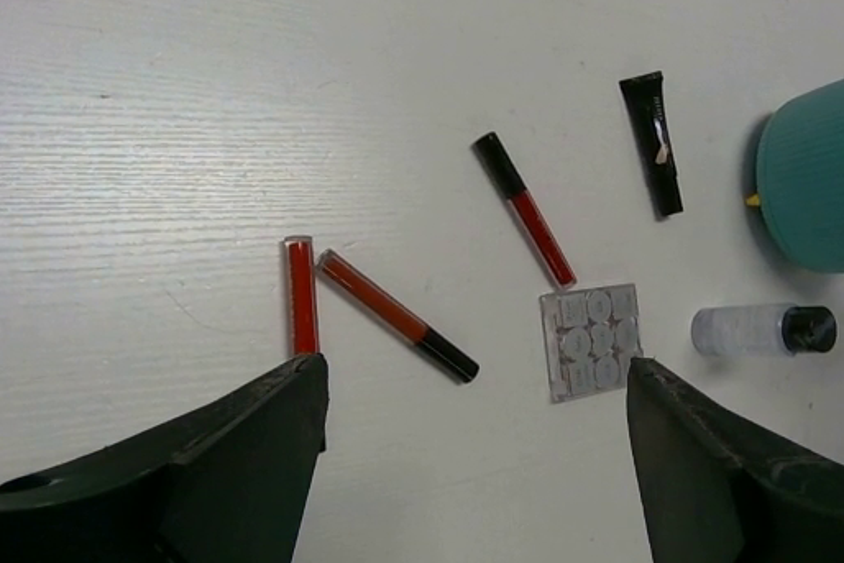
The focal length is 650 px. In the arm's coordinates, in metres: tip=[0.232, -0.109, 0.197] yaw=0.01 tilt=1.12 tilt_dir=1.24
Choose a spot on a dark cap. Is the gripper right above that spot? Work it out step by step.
Dark cap: at (810, 325)
Going straight down, the gripper lands at: (264, 373)
Gap right in the picture ≈ 0.299 m
Gap up in the picture ≈ 0.030 m
Picture right, in the arm's axes = (cos(yaw), sin(yaw)) = (cos(0.01), sin(0.01)) = (1.000, 0.010)
Picture up, in the arm's axes = (-sin(yaw), cos(yaw)) = (-0.010, 1.000)
Move = gap right × picture right + gap up × picture up = 0.299 × (1.000, 0.010) + 0.030 × (-0.010, 1.000) = (0.299, 0.033) m
Target = tip + move = (0.232, -0.109) + (0.299, 0.033) = (0.531, -0.076) m
Distance to move = √(0.299² + 0.033²) = 0.301 m
Lined up (within 0.02 m)? 0.301 ≥ 0.02, so no
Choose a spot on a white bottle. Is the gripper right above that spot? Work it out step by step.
White bottle: at (774, 329)
Going straight down, the gripper lands at: (264, 373)
Gap right in the picture ≈ 0.295 m
Gap up in the picture ≈ 0.029 m
Picture right, in the arm's axes = (cos(yaw), sin(yaw)) = (cos(0.01), sin(0.01)) = (1.000, 0.010)
Picture up, in the arm's axes = (-sin(yaw), cos(yaw)) = (-0.010, 1.000)
Move = gap right × picture right + gap up × picture up = 0.295 × (1.000, 0.010) + 0.029 × (-0.010, 1.000) = (0.295, 0.032) m
Target = tip + move = (0.232, -0.109) + (0.295, 0.032) = (0.527, -0.077) m
Distance to move = √(0.295² + 0.032²) = 0.297 m
Lined up (within 0.02 m)? 0.297 ≥ 0.02, so no
